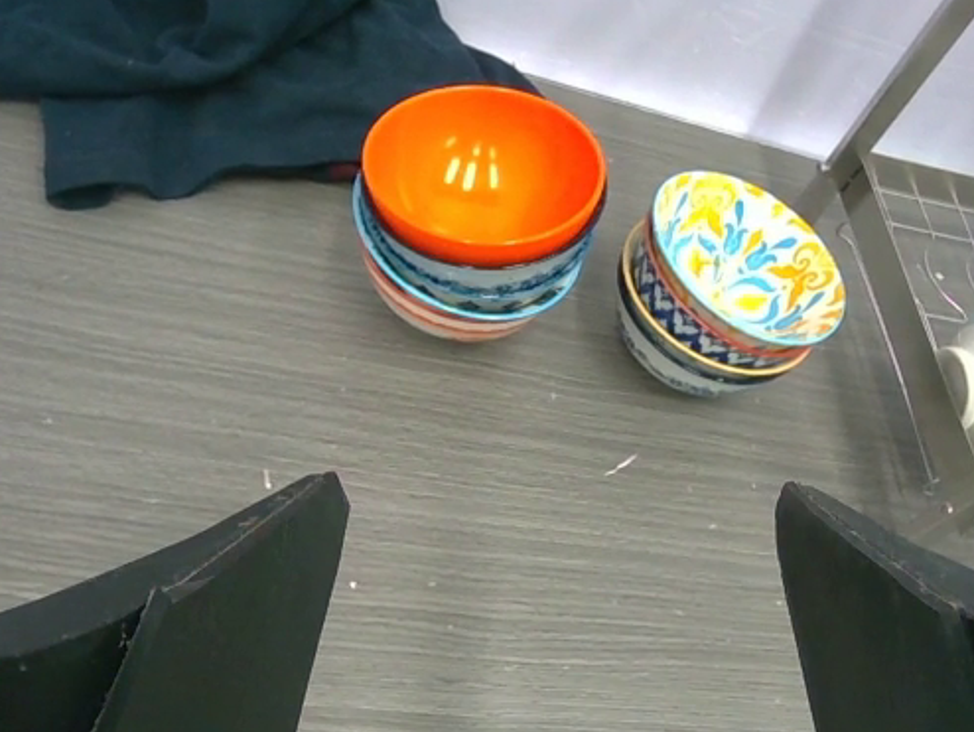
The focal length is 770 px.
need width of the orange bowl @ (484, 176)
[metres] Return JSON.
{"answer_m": 0.112}
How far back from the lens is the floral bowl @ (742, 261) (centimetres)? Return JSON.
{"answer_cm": 46.8}
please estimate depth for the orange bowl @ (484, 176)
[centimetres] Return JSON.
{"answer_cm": 38.6}
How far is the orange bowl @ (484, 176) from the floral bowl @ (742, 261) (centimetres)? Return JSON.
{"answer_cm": 17.1}
